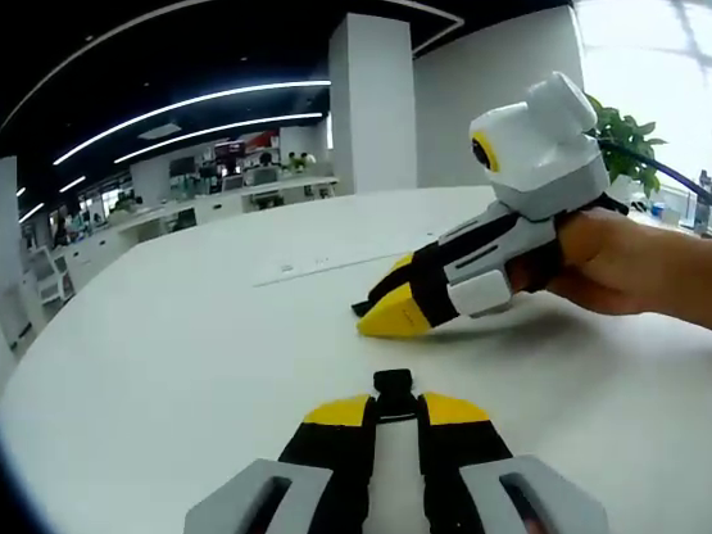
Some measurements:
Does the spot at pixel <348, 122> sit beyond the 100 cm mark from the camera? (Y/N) Y
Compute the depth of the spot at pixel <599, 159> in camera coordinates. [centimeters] about 8.7 cm
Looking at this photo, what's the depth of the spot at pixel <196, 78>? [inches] about 108.7 in
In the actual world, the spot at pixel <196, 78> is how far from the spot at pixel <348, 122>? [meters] about 2.758 m
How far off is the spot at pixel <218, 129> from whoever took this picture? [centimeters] about 427.1 cm
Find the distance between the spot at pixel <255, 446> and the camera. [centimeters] about 9.7 cm
